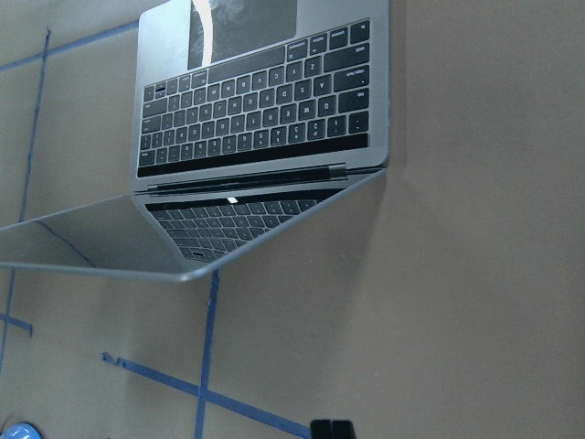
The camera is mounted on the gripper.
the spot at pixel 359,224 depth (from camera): 12.9 in
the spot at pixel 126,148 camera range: 19.7 in
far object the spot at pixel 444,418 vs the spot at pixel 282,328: the spot at pixel 282,328
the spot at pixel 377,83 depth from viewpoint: 12.7 in
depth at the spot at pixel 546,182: 10.4 in
